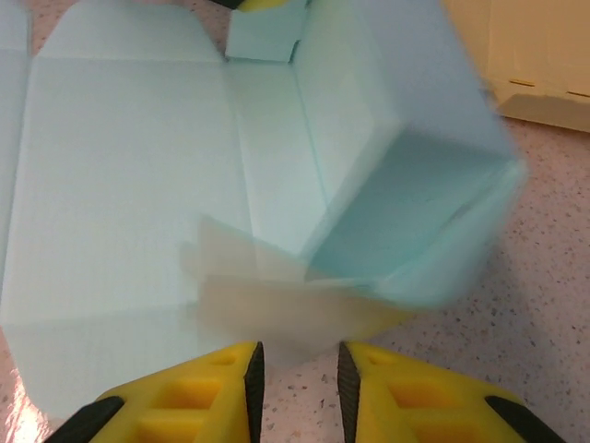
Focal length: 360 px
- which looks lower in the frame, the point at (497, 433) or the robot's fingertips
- the point at (497, 433)
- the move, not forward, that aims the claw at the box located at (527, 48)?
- 20.1 centimeters to the right, 7.3 centimeters up
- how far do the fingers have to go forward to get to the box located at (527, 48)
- 28.4 centimeters
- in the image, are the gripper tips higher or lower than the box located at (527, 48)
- lower
